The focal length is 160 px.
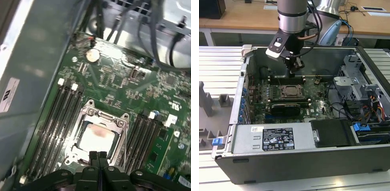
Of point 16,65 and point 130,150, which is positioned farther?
point 130,150

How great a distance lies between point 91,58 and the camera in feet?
0.78

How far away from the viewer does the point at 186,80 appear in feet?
0.81

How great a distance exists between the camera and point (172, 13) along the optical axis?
16.5cm

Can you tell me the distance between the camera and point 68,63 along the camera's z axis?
0.792 ft

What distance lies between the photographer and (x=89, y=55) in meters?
0.24

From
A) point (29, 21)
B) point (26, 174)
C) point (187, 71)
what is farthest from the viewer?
point (187, 71)

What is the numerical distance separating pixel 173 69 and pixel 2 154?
245 mm

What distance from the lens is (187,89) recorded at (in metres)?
0.25

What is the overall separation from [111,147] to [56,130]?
0.08m

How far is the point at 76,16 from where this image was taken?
23.3cm

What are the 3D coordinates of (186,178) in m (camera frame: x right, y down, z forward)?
(0.113, 0.103, 0.202)

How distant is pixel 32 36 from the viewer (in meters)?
0.13

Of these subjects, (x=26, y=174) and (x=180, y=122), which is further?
(x=180, y=122)

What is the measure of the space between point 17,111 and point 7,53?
0.268 feet

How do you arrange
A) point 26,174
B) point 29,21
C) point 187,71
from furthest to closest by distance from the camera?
point 187,71
point 26,174
point 29,21

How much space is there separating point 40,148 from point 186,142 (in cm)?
21.7

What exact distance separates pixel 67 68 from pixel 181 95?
0.18 meters

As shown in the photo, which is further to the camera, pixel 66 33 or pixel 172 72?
pixel 172 72

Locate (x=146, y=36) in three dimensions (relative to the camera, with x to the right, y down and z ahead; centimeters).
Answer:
(8.2, -9.5, 26.1)

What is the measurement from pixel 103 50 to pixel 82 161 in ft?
0.55

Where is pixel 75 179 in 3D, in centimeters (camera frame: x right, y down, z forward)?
(-1.3, 5.5, 10.5)

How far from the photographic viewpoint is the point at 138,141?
0.24 meters
